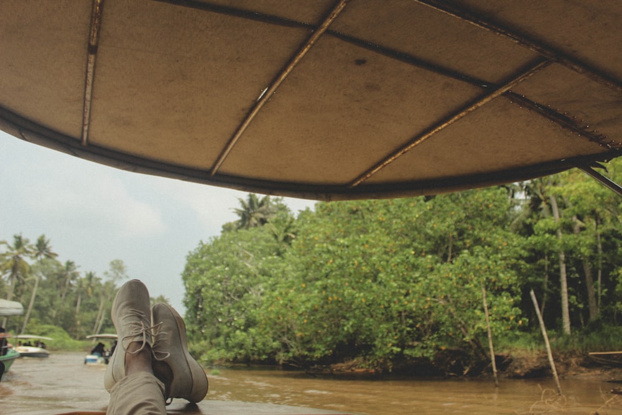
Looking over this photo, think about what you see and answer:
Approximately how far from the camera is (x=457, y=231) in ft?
44.8

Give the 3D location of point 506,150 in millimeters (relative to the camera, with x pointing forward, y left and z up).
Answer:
(2127, -917, 268)

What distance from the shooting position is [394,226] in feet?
42.9

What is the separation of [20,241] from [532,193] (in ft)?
137

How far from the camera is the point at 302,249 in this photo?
13.9m

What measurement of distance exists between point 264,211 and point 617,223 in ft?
76.1

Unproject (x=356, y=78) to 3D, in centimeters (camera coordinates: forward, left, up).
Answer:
(163, -16, 46)

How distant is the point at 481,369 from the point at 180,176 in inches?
523

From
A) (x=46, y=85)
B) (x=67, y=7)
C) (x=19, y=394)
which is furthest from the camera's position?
(x=19, y=394)

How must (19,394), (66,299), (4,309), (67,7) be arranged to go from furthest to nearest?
(66,299) > (4,309) > (19,394) > (67,7)

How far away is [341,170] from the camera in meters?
2.47

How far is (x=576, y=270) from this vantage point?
18078 millimetres

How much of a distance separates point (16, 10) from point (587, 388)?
12.4 metres

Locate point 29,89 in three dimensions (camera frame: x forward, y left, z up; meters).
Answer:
(1.65, 1.02, 0.43)

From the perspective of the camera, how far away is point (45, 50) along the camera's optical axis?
56.9 inches

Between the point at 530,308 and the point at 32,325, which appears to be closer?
the point at 530,308

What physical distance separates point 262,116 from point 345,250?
423 inches

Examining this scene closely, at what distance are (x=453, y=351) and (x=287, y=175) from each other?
498 inches

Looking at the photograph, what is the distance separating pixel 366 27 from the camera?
1371mm

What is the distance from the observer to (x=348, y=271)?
12.4 metres

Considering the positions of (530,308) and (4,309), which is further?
(530,308)

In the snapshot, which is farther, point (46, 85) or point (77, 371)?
point (77, 371)

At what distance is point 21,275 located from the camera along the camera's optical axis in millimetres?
43719
